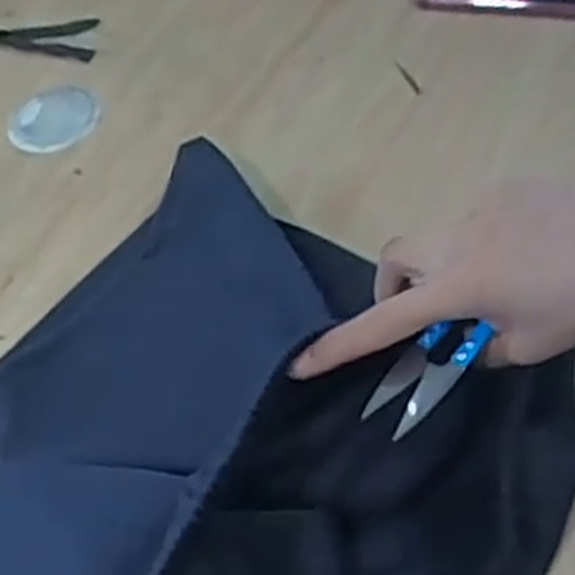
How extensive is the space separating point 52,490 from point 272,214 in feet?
0.70

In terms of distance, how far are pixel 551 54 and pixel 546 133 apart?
7.9 centimetres

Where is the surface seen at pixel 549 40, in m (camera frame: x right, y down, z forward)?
(0.186, -0.176, 0.704)

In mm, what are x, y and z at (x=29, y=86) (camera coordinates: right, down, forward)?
(-195, -152, 766)

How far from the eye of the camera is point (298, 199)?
63.9 centimetres

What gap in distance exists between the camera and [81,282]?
0.62 meters

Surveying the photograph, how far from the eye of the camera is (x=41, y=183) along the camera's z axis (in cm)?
70.5

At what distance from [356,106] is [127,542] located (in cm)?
34.5

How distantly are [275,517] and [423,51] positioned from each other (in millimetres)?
386

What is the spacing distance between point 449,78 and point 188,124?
0.611ft

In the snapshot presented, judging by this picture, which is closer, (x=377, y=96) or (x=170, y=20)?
(x=377, y=96)

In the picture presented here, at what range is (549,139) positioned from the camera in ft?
2.12

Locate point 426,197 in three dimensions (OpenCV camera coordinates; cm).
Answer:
(8.9, -5.8, 63.6)

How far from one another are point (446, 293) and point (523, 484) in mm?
108

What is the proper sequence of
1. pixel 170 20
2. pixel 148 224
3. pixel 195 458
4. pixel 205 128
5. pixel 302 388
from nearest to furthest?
pixel 302 388
pixel 195 458
pixel 148 224
pixel 205 128
pixel 170 20

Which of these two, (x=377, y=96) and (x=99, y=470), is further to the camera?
(x=377, y=96)

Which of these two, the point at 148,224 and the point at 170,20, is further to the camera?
the point at 170,20

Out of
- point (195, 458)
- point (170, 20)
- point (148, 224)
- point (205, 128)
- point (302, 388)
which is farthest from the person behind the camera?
point (170, 20)

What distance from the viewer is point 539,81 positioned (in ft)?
2.26

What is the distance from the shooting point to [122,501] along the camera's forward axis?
0.52m

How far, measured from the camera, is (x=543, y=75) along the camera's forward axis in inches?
27.12

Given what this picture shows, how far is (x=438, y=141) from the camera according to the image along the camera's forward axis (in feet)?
2.20

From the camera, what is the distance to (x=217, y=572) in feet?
1.41
